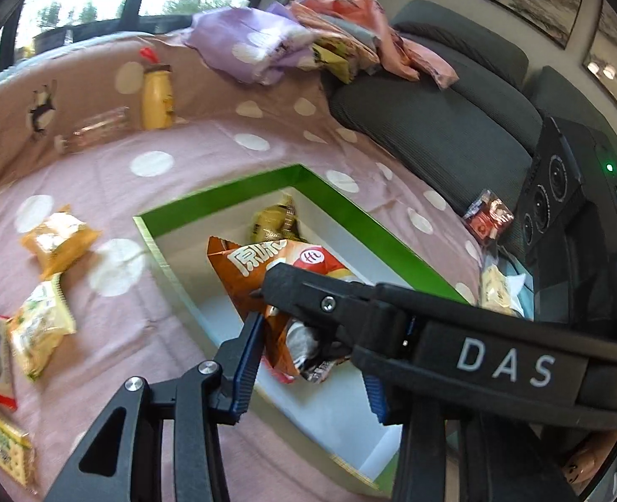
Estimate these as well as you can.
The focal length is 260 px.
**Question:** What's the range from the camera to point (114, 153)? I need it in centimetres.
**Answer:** About 30.1 centimetres.

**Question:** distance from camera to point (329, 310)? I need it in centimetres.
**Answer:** About 7.5 centimetres.

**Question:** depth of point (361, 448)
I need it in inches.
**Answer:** About 6.5 inches.

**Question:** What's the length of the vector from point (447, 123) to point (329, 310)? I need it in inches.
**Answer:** About 29.8 inches.

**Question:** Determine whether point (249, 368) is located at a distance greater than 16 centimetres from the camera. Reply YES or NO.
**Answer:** NO.

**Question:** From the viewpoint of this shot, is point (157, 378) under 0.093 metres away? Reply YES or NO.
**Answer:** NO.

